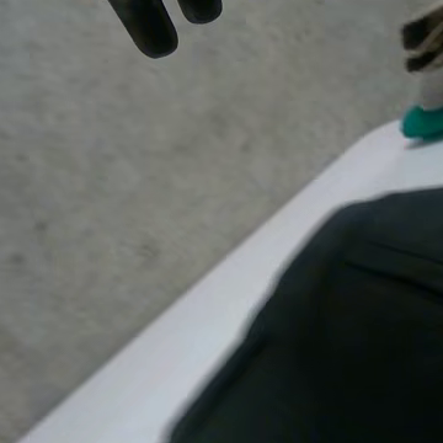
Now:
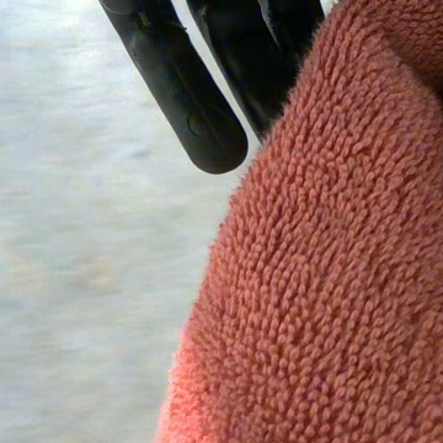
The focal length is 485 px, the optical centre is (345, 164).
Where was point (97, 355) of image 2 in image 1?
out of view
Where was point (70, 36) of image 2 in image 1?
out of view
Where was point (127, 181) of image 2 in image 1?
out of view
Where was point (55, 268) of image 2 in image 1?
out of view
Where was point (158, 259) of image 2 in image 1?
out of view
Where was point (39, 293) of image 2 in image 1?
out of view
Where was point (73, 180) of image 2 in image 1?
out of view
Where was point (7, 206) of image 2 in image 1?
out of view
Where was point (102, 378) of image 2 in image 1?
out of view
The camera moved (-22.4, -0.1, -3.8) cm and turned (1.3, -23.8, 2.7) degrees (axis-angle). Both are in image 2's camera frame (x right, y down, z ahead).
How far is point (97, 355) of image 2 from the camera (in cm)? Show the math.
Same point in image 1: out of view, so can't triangulate
Estimated depth ≈ 50.9 cm
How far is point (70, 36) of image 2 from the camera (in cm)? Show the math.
Same point in image 1: out of view, so can't triangulate
Estimated depth ≈ 58.0 cm
